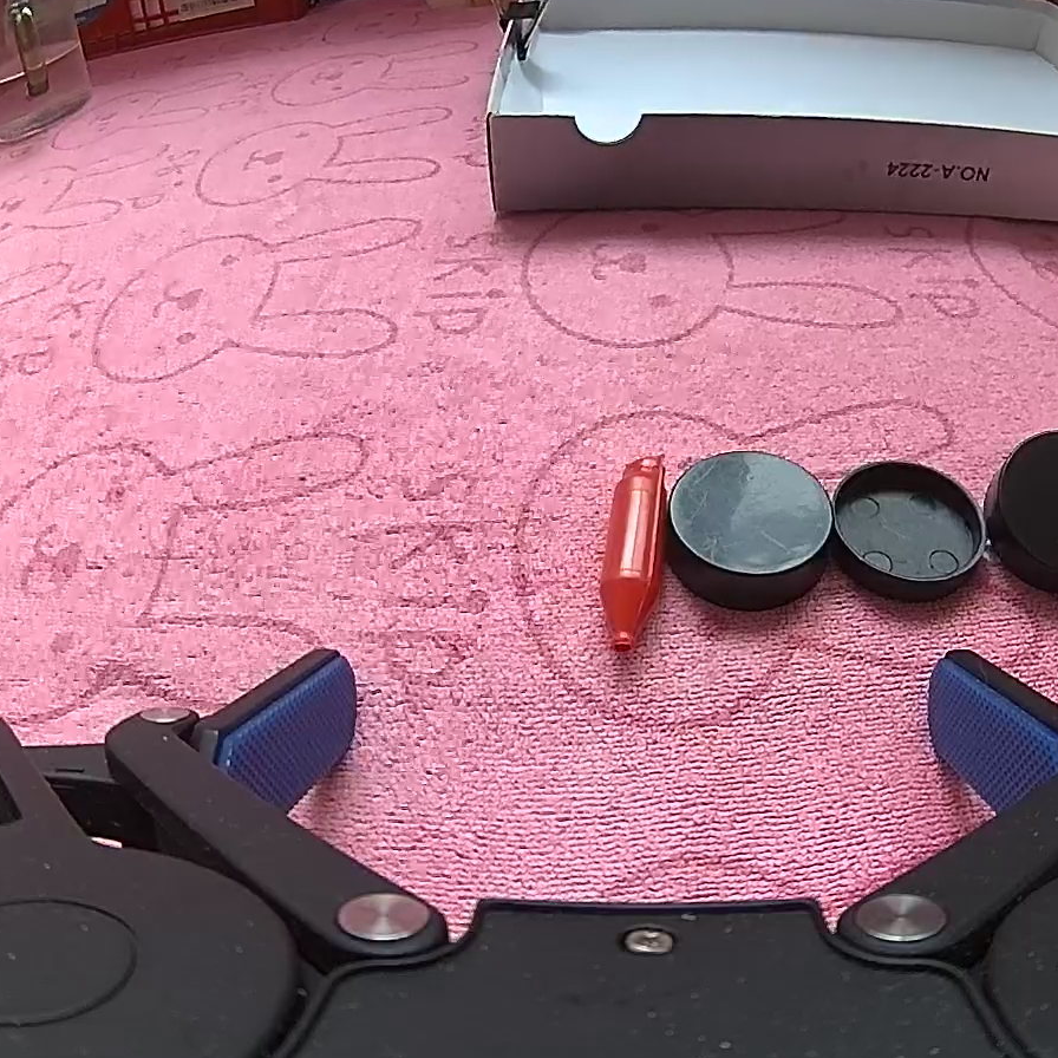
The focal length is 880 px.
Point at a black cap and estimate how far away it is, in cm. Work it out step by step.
Pixel: (748, 522)
Endpoints: (667, 527), (829, 534)
Apparent span = √((829 − 667)² + (534 − 527)²) = 162 px
Physical span ≈ 3.2 cm
Depth = focal length × physical span ÷ apparent span = 880 × 3.2 ÷ 162 = 17.4 cm
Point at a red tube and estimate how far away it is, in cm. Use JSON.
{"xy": [637, 522], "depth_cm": 17.2}
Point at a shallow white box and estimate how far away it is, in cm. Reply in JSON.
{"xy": [650, 91], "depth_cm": 36.3}
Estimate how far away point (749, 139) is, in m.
0.265
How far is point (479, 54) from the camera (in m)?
0.422
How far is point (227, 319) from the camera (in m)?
0.242
